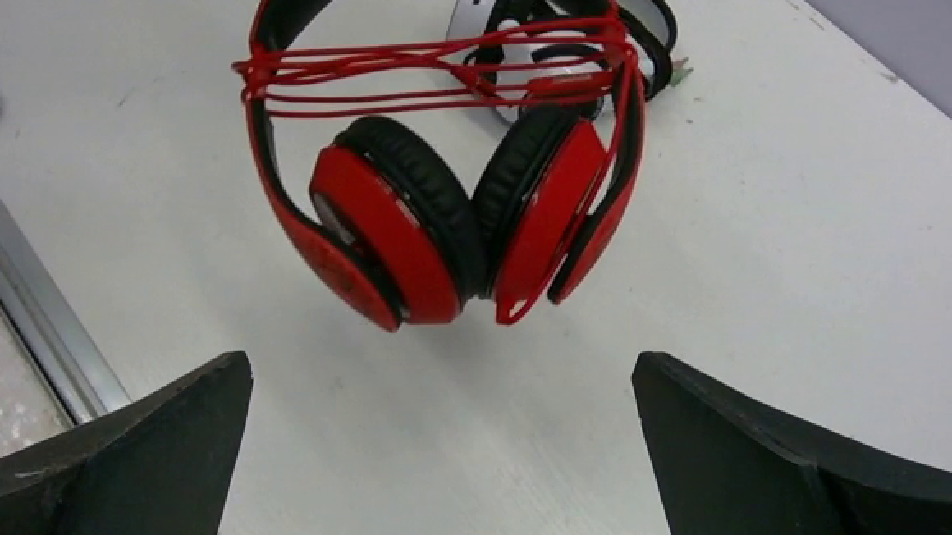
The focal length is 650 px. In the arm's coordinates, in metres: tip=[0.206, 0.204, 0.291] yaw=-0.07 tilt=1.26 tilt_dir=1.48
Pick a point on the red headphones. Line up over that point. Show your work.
Red headphones: pixel (406, 246)
Going straight down, the gripper lands at: (411, 479)
Gap right in the picture: about -0.008 m
Gap up in the picture: about 0.061 m
Picture right, in the arm's axes = (cos(yaw), sin(yaw)) = (cos(-0.07), sin(-0.07)) = (0.998, -0.070)
Picture up, in the arm's axes = (-sin(yaw), cos(yaw)) = (0.070, 0.998)
Move = gap right * picture right + gap up * picture up = -0.008 * (0.998, -0.070) + 0.061 * (0.070, 0.998) = (-0.004, 0.061) m
Target = tip + move = (0.206, 0.204) + (-0.004, 0.061) = (0.202, 0.265) m
Distance to move = sqrt((-0.004)^2 + 0.061^2) = 0.061 m
Lined up already (within 0.02 m)? 0.061 >= 0.02, so no
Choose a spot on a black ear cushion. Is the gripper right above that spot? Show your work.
Black ear cushion: pixel (406, 163)
Going straight down, the gripper lands at: (411, 479)
Gap right in the picture: about -0.009 m
Gap up in the picture: about 0.089 m
Picture right, in the arm's axes = (cos(yaw), sin(yaw)) = (cos(-0.07), sin(-0.07)) = (0.998, -0.070)
Picture up, in the arm's axes = (-sin(yaw), cos(yaw)) = (0.070, 0.998)
Move = gap right * picture right + gap up * picture up = -0.009 * (0.998, -0.070) + 0.089 * (0.070, 0.998) = (-0.003, 0.089) m
Target = tip + move = (0.206, 0.204) + (-0.003, 0.089) = (0.203, 0.293) m
Distance to move = sqrt((-0.003)^2 + 0.089^2) = 0.089 m
Lined up (within 0.02 m)? 0.089 >= 0.02, so no
